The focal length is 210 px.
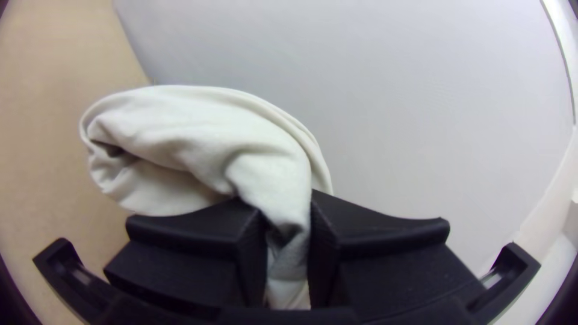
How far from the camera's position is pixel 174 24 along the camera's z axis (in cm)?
36.1

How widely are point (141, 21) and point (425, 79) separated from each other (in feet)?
2.20

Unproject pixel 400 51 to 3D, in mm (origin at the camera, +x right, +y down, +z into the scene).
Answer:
(202, -158, 316)

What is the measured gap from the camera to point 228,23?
34.9cm

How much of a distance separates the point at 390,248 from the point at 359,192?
14.71 inches

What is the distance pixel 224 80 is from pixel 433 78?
40.5 cm

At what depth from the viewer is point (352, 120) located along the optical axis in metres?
0.36

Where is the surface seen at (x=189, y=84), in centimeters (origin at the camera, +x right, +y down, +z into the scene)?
(-20.8, -11.1, 38.5)

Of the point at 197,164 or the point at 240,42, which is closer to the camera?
the point at 197,164

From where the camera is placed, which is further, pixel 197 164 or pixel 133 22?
pixel 133 22

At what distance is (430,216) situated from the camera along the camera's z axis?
0.37 m

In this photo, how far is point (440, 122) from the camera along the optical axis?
1.079 ft

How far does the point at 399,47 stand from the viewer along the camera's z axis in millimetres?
314

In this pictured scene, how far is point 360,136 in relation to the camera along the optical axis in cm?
36.1

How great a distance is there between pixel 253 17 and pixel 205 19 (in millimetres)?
108

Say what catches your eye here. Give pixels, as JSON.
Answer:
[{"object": "t-shirt", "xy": [240, 144]}]

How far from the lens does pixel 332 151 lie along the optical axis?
0.38 m
